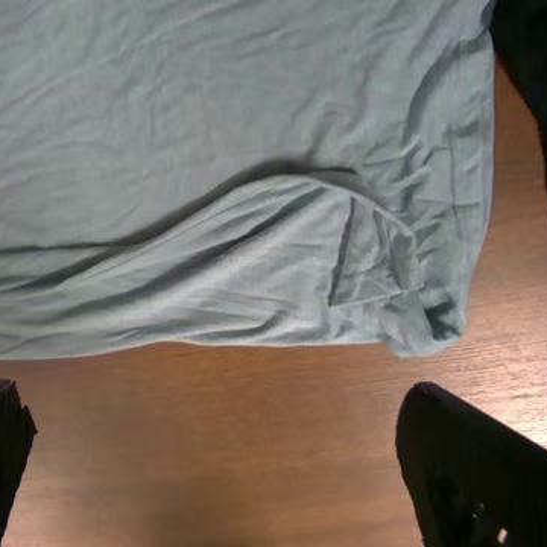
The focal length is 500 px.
Q: Holding the camera still, in which sideways direction must the cloth at <49, 180> be moved to be centred in the image?
A: right
Q: If the gripper travels 19 centimetres the way it's pointing, do its fingertips pass the point level with the cloth at <49, 180>?
A: no
